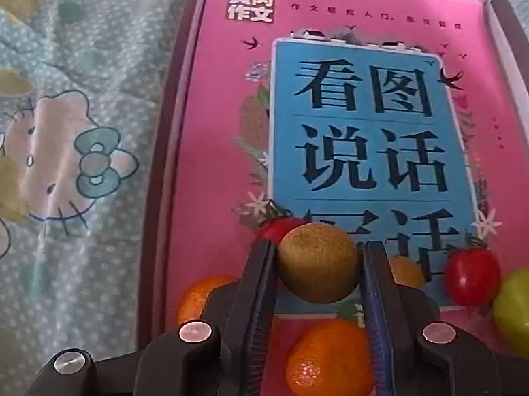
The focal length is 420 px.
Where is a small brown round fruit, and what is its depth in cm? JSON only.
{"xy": [317, 256], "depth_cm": 11.1}
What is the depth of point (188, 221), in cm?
19.0
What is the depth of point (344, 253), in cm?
11.4
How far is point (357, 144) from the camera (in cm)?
22.9
